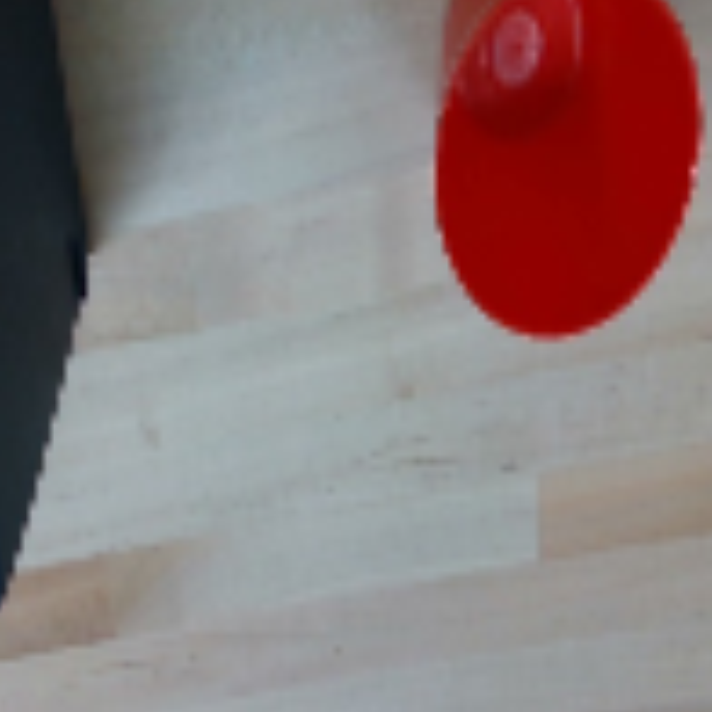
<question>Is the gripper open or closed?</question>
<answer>This cannot be determined clearly.</answer>
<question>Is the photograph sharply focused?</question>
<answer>No, the photograph appears blurry and low in resolution.</answer>
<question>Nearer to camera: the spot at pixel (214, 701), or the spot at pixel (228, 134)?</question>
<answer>The spot at pixel (228, 134)</answer>
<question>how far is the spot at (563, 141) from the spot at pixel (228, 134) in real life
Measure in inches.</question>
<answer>5in</answer>
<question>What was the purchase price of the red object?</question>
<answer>The photograph does not show the price of the red object, so it cannot be determined.</answer>
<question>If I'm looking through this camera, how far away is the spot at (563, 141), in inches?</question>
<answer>12in</answer>
